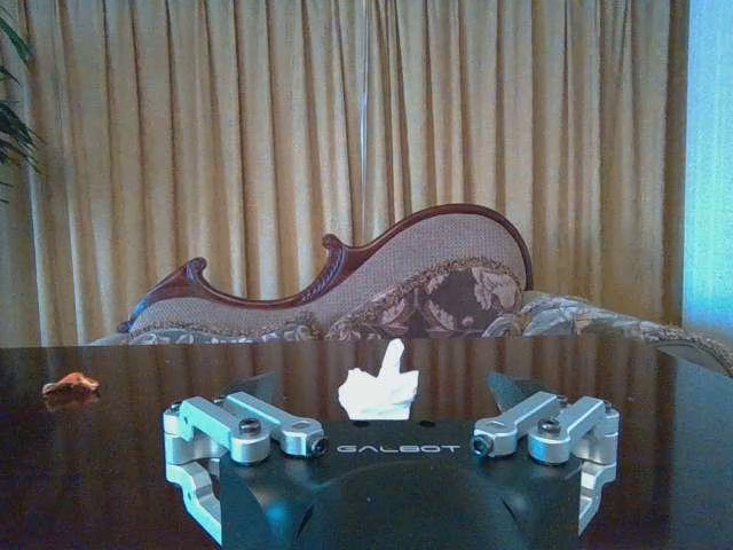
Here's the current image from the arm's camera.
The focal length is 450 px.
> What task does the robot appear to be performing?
The robot appears to be clearing crumpled litter from the table.
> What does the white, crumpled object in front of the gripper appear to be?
A crumpled tissue
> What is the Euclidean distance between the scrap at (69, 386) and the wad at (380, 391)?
0.35 m.
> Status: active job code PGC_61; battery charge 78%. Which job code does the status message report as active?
PGC_61
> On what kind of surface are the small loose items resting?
A dark, glossy tabletop
